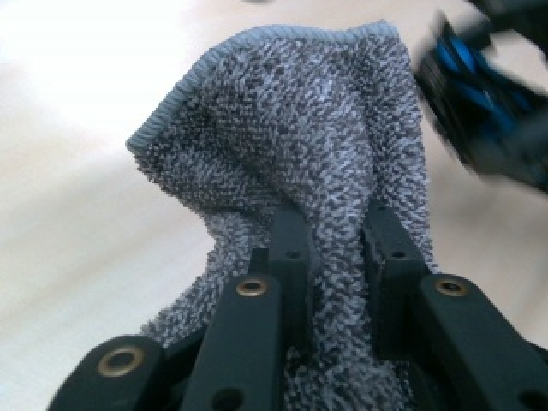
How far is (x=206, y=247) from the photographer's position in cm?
22.6

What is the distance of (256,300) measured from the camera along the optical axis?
6.6 centimetres

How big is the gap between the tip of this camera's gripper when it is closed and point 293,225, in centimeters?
2.8

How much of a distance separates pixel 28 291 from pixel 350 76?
195mm

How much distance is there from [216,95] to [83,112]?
0.707 ft

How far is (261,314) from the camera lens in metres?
0.06

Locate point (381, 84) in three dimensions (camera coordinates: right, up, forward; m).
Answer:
(0.028, 0.032, 0.097)

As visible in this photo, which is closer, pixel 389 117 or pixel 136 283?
pixel 389 117

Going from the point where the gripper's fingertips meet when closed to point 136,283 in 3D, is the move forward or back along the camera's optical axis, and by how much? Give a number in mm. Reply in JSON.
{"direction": "forward", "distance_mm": 96}

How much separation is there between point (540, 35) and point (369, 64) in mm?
145

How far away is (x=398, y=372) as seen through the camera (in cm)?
7.7

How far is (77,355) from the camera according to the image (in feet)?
0.61

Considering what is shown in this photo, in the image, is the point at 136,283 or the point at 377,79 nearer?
the point at 377,79

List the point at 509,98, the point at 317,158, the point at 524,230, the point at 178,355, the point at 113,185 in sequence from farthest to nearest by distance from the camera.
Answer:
the point at 524,230 > the point at 113,185 > the point at 509,98 > the point at 317,158 > the point at 178,355

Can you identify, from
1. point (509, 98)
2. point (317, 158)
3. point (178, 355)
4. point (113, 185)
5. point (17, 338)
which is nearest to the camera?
point (178, 355)

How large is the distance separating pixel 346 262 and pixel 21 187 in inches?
8.78

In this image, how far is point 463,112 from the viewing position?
0.16 m

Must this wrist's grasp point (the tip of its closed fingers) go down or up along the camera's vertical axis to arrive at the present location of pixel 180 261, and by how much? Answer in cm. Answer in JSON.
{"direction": "down", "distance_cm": 2.5}

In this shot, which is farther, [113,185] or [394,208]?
[113,185]

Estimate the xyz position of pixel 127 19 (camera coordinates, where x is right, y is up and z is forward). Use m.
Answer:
(-0.127, 0.162, 0.331)

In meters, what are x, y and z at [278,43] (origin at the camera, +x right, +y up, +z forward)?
(0.001, 0.040, 0.092)

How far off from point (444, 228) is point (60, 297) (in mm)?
244

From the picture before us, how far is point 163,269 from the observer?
21.5cm

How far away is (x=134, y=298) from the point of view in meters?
0.20

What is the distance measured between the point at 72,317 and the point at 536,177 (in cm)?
24.9

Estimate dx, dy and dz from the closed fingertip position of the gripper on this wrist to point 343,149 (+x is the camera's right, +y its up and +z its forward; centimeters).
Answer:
(0.1, 2.1, -2.3)

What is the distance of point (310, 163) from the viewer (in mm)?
89
